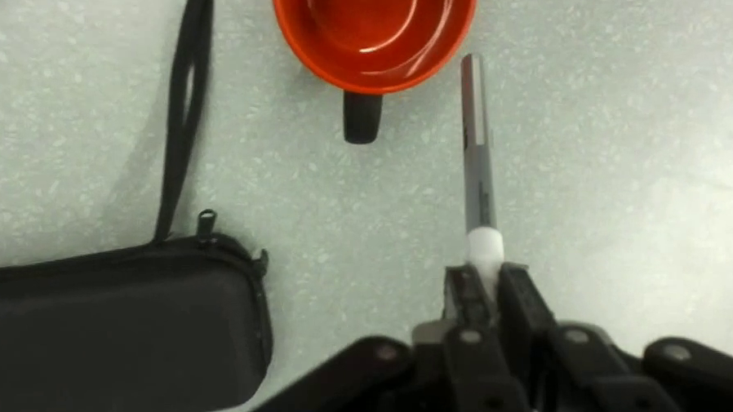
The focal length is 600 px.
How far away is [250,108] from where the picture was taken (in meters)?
0.35

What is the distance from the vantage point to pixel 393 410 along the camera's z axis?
0.12 meters

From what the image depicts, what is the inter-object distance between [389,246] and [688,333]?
0.23 meters

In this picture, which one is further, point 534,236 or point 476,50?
point 534,236

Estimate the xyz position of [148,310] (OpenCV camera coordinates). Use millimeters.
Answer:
(-119, 57, 327)

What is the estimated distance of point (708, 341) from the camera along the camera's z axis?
42.6 cm

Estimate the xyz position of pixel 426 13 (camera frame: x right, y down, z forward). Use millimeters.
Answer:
(32, -102, 323)

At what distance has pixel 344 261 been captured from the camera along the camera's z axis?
0.39 m

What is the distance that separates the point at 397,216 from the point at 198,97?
13.9 cm

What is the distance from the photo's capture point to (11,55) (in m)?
0.34

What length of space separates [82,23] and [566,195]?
0.994 feet

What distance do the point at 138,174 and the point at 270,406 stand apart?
29.0 cm

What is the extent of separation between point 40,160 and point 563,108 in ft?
1.03

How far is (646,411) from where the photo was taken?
0.09 m

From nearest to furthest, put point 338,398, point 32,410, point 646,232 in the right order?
point 338,398
point 32,410
point 646,232

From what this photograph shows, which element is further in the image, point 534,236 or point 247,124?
point 534,236

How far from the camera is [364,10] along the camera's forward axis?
1.085 feet

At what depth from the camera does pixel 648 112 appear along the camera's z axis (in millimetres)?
374

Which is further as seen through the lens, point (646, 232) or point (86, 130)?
point (646, 232)

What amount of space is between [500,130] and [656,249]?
14.0cm

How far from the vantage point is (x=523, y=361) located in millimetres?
139

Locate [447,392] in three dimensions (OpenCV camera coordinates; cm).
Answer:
(1.5, 3.4, 10.8)

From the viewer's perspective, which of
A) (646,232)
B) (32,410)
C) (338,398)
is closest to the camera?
(338,398)
